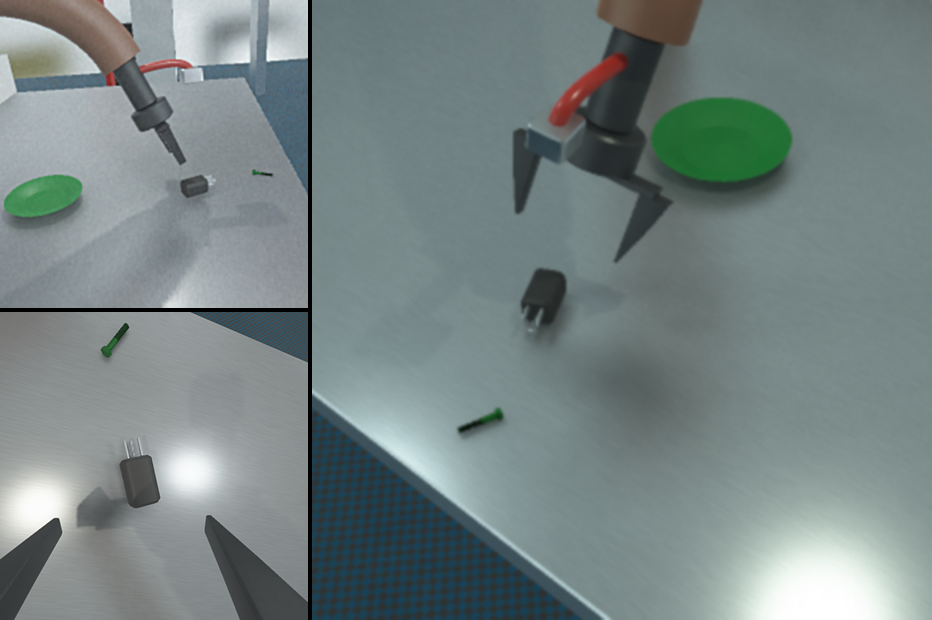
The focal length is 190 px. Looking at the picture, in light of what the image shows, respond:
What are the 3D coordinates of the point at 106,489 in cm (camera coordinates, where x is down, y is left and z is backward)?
(2.3, 4.6, -18.3)

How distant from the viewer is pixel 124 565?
0.186 m

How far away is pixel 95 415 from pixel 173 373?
93 millimetres

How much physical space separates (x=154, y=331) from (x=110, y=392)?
81 mm

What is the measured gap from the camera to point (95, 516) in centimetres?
18.0

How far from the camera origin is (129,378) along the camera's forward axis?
0.623ft

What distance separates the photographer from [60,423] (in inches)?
6.79

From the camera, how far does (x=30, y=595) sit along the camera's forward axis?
164 millimetres

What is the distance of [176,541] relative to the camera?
0.200 metres

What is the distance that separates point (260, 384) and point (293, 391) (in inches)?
1.90

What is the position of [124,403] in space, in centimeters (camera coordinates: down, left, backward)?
(-6.2, 2.9, -18.8)

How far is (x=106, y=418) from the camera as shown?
183mm

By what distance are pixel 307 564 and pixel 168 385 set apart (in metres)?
0.271

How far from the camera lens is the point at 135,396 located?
191 millimetres

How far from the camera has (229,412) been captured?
0.718 feet

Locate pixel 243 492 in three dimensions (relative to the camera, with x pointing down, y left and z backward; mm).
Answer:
(30, -101, -222)
